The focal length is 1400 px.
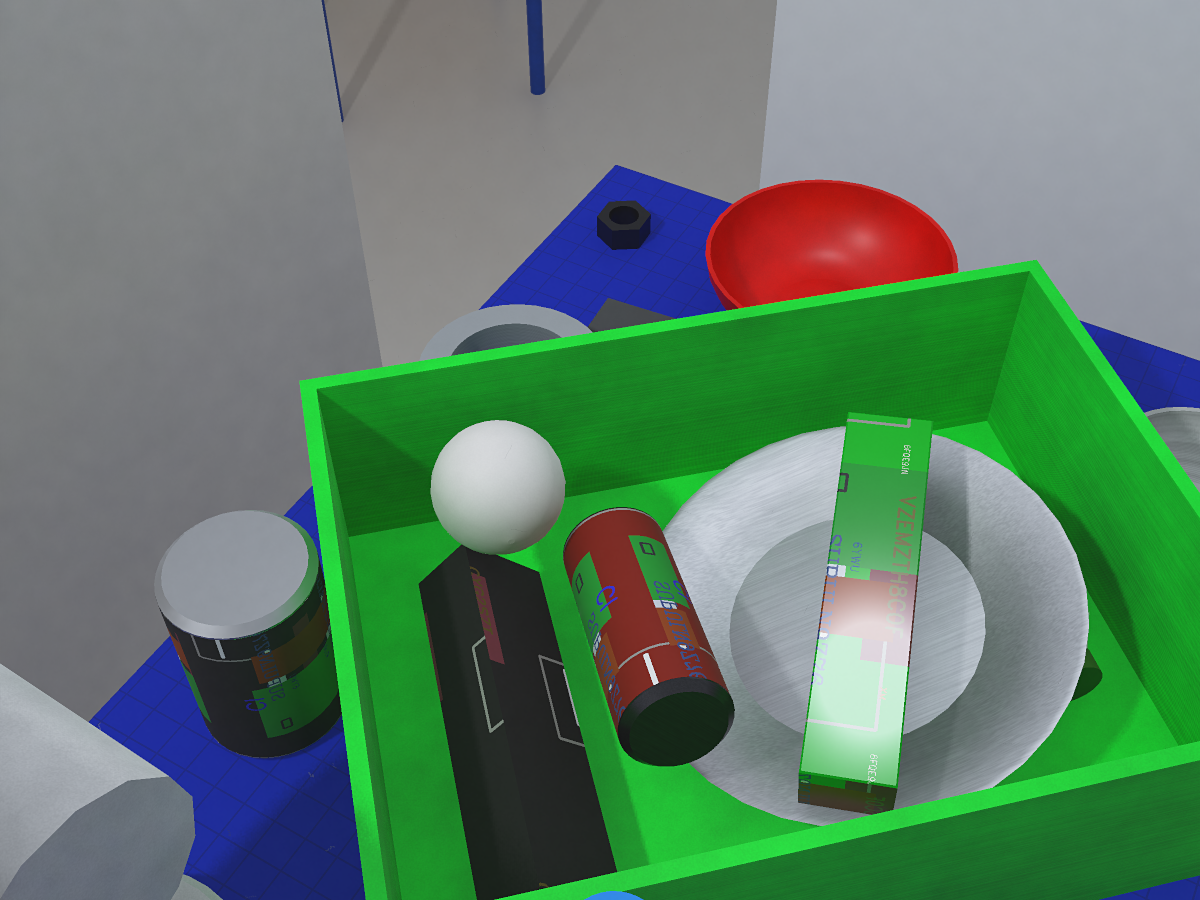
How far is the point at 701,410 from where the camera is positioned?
0.776 m

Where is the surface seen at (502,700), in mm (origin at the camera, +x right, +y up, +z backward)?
(-45, -115, -639)

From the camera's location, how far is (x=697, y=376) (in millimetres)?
755

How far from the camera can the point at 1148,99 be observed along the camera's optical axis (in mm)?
1114

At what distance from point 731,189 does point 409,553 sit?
1755 mm

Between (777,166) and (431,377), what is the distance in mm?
726

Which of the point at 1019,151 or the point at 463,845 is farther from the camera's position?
the point at 1019,151

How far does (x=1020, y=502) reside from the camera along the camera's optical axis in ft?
2.304

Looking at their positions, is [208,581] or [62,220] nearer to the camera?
[208,581]

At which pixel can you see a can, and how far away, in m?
[252,631], 0.614 m

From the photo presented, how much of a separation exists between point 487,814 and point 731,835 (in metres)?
0.122

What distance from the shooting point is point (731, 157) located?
248.5 cm

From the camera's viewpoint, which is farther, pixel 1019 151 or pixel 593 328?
pixel 1019 151

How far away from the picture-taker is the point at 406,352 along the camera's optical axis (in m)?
2.147

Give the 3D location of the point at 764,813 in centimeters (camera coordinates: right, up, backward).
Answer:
(7.9, -17.3, -66.7)

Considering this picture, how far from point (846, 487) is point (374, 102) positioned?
2.115 metres

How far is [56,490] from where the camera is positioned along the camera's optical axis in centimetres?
102.6

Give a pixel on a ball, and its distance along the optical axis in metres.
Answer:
[497, 487], 0.661 metres

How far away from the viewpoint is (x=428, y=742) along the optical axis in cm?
69.4
